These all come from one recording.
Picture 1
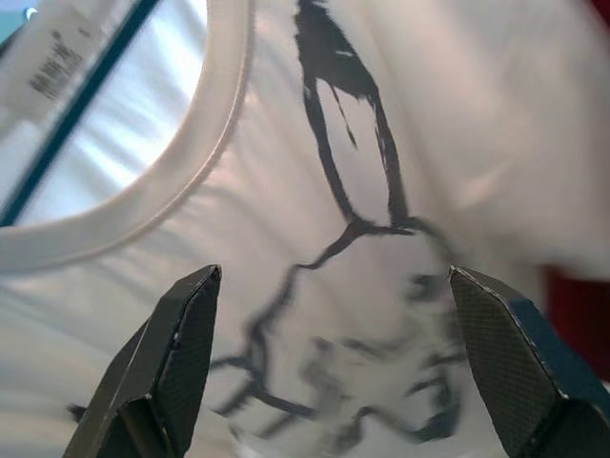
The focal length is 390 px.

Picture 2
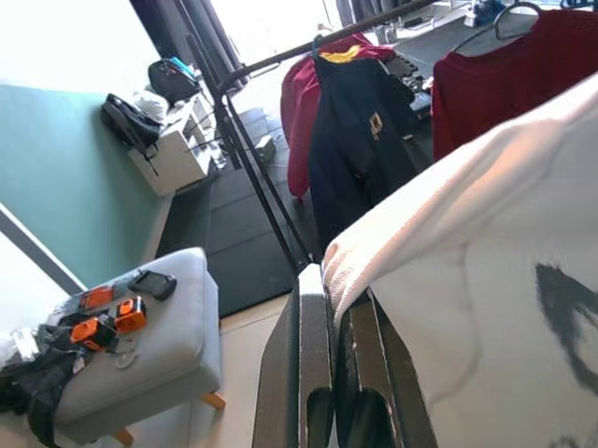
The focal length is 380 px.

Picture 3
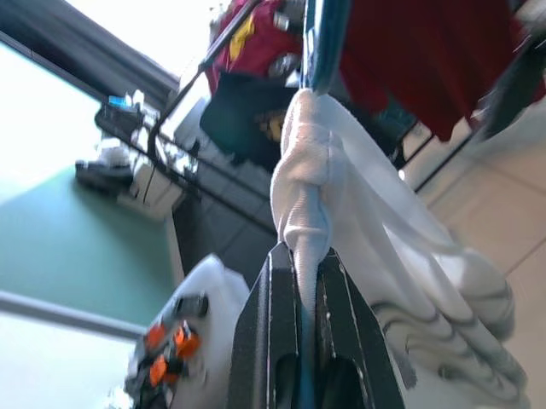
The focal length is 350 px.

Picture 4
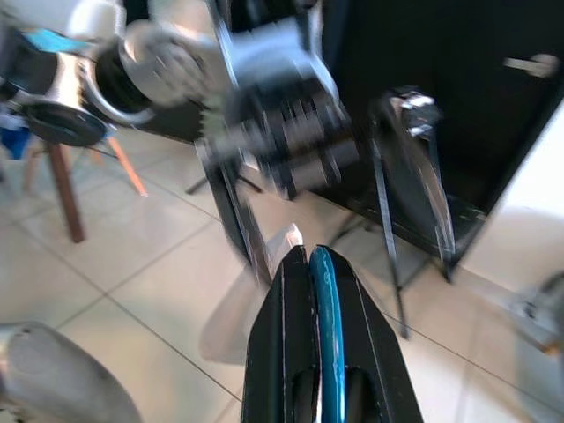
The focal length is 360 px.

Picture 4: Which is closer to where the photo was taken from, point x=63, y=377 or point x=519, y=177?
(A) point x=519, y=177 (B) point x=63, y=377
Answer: (B) point x=63, y=377
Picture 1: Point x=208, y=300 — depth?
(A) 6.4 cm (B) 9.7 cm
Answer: (B) 9.7 cm
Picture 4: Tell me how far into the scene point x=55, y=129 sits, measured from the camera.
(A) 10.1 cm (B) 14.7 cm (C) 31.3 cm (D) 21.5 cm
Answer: (C) 31.3 cm
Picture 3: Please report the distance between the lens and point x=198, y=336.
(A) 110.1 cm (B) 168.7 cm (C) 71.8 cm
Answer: (A) 110.1 cm
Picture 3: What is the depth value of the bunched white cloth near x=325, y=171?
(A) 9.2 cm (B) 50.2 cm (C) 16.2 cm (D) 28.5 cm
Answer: (A) 9.2 cm
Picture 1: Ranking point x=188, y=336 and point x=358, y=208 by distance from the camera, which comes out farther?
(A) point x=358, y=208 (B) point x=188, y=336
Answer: (A) point x=358, y=208
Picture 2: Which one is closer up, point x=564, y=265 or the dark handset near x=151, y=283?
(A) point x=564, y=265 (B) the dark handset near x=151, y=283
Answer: (A) point x=564, y=265
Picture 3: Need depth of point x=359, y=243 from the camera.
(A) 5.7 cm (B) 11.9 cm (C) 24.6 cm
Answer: (B) 11.9 cm
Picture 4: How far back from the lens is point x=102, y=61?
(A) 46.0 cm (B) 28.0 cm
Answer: (B) 28.0 cm
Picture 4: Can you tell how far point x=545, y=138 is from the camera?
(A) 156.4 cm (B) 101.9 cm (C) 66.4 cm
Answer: (B) 101.9 cm
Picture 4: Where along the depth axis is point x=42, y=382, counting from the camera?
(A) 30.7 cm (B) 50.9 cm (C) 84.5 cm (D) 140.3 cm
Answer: (A) 30.7 cm
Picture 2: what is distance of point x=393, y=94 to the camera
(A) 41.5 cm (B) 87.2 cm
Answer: (B) 87.2 cm
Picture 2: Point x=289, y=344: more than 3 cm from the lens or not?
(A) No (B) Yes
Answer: (B) Yes
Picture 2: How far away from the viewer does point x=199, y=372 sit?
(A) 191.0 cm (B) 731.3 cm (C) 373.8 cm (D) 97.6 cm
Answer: (D) 97.6 cm
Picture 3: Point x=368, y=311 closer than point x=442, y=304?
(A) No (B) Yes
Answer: (B) Yes
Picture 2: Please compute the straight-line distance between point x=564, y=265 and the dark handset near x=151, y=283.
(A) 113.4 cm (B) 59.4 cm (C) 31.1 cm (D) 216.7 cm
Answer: (A) 113.4 cm
